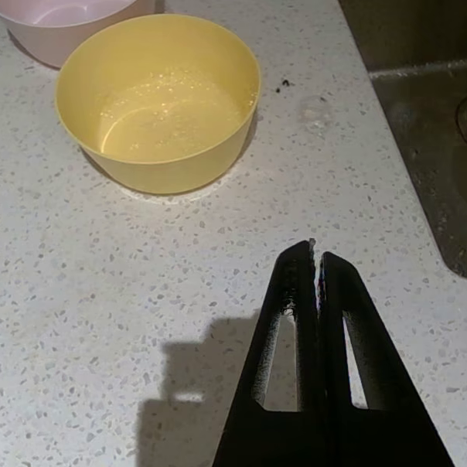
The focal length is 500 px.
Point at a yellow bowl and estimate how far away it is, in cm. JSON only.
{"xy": [158, 102], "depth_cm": 33.6}
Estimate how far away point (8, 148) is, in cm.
32.6
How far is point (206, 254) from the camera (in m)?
0.295
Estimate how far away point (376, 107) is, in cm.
35.0
